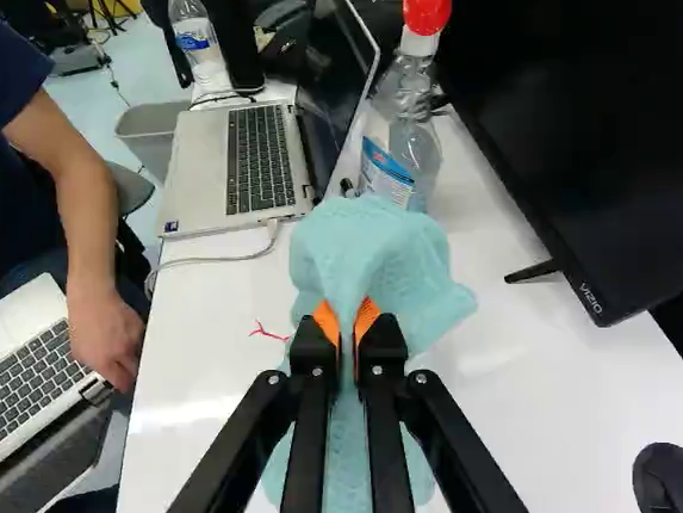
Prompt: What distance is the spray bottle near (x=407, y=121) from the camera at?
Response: Around 30.2 cm.

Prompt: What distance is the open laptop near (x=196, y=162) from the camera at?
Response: Around 47.7 cm.

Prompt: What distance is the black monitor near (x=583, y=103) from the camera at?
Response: Around 27.3 cm.

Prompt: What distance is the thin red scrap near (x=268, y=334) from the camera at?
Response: Around 33.0 cm.

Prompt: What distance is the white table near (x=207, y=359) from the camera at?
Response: Around 31.5 cm.

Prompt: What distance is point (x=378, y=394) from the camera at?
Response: Around 11.6 cm.

